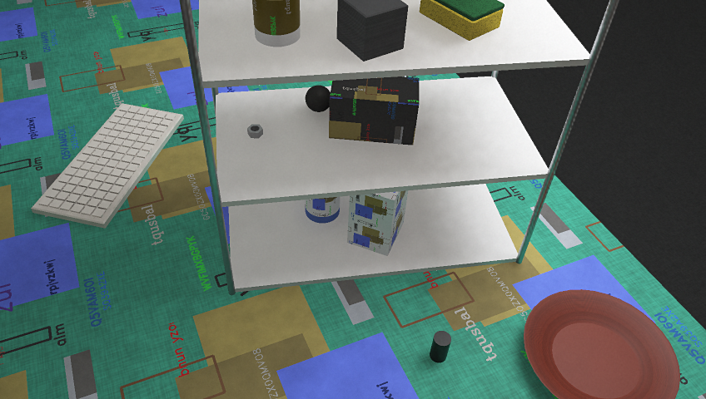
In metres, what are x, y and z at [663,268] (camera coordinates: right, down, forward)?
(0.914, 0.204, 1.803)

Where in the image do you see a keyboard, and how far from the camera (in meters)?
[109,166], 1.076 meters

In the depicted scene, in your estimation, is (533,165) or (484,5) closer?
(484,5)

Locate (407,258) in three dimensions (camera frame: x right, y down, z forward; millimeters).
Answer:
(86, 92, 966)

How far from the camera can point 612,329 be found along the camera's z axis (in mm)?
892

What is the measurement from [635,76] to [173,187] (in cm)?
213.4

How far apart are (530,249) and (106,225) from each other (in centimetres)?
69.1

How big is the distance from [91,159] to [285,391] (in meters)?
0.57

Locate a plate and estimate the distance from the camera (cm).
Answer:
(599, 348), 86.9 cm

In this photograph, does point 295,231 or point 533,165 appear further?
point 295,231

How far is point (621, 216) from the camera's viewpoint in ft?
6.39

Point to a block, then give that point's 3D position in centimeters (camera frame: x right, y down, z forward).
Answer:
[371,27], at (2.0, -18.7, 66.4)

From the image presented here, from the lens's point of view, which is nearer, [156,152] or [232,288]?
[232,288]

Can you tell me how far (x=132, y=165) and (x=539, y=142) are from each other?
1.55 m

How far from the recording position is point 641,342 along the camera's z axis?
2.860 ft

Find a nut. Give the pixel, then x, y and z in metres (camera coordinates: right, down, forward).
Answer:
[255,130], at (-0.141, -0.099, 0.884)

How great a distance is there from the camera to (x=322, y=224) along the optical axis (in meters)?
1.01

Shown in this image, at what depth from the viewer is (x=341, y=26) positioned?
2.301ft

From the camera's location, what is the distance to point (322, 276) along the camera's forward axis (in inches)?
36.74

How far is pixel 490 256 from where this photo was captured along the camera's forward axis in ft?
3.20

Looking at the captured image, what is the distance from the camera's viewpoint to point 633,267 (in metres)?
0.98
